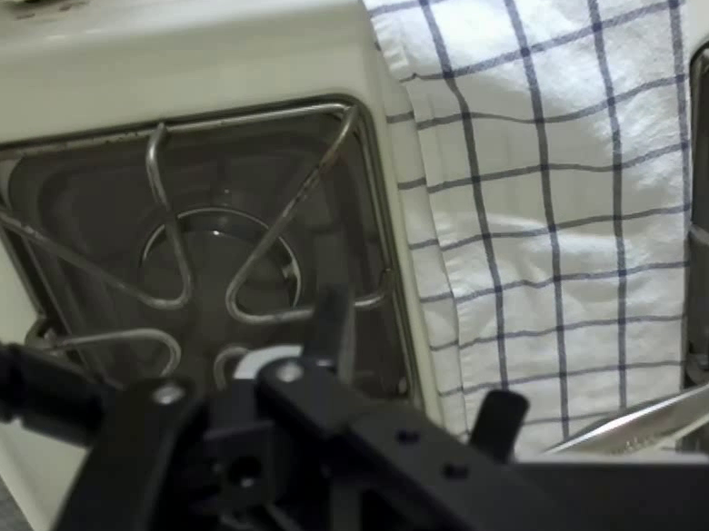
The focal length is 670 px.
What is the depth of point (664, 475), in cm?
9.3
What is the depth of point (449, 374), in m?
0.432
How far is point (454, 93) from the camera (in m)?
0.333
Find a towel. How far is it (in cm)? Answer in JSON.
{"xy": [525, 8], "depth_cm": 31.7}
